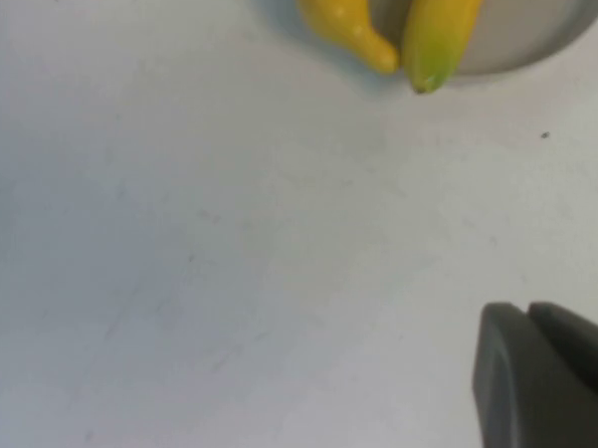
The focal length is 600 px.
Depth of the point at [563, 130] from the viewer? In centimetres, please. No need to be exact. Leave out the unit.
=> 34
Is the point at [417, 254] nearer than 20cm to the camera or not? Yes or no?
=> no
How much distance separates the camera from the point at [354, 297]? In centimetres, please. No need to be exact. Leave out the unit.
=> 30
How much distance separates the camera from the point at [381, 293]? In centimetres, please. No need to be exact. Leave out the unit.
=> 31
